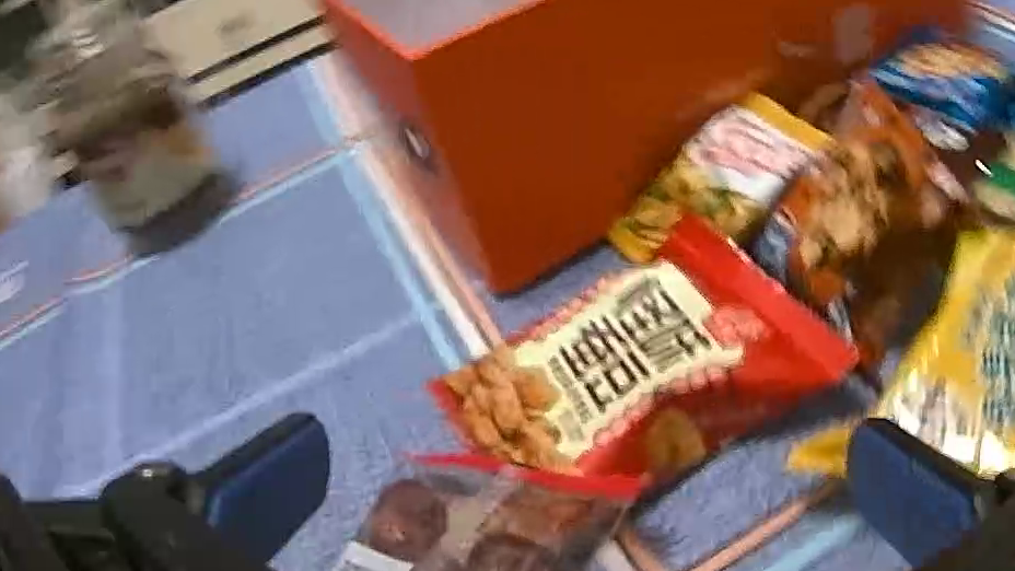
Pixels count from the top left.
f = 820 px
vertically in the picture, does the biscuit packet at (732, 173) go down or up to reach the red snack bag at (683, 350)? Down
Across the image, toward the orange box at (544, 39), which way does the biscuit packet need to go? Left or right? Left
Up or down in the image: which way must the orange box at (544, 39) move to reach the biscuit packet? Down
